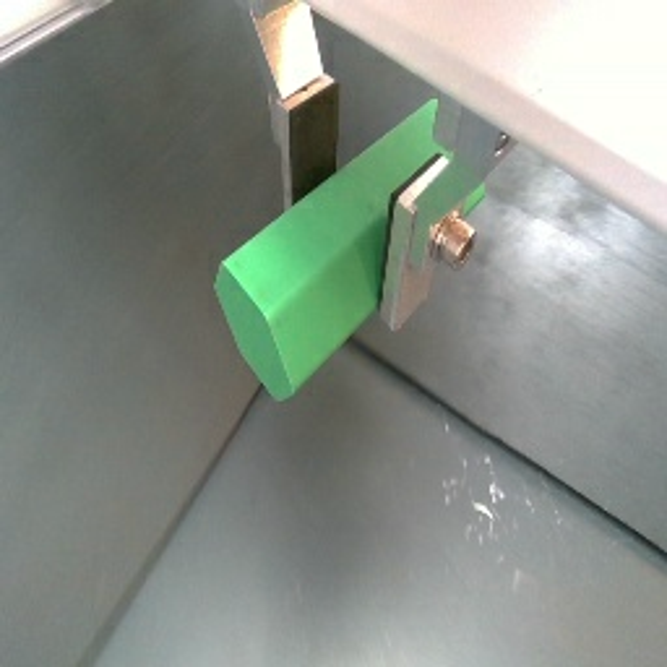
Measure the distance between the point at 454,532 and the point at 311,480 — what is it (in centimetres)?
10.2

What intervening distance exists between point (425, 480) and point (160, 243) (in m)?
0.219

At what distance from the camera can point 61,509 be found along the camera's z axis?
0.224m

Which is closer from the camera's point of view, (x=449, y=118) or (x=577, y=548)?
(x=449, y=118)

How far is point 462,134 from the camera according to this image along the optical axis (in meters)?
0.101

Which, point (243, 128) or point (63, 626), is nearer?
point (63, 626)

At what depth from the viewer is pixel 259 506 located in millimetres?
281

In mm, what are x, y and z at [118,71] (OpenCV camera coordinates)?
(-126, -121, 246)

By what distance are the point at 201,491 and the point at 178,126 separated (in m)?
0.187

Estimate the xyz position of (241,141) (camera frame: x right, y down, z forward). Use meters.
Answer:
(-0.063, -0.108, 0.301)

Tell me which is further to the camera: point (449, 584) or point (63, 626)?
point (449, 584)

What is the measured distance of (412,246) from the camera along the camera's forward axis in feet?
0.395

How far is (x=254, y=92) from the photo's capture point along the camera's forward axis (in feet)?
1.017

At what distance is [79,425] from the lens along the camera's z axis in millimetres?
230

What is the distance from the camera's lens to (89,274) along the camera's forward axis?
0.768 ft

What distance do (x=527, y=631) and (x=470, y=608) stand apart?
36 mm

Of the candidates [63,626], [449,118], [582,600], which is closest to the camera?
[449,118]

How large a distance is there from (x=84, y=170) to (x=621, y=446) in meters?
0.365

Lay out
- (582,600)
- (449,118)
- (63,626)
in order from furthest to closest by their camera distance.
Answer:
1. (582,600)
2. (63,626)
3. (449,118)

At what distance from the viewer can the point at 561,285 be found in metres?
0.281

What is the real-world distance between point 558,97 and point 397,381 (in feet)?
0.905

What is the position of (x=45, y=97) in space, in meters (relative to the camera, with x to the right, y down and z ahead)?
(-0.153, -0.098, 0.221)

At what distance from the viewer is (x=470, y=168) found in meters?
0.106
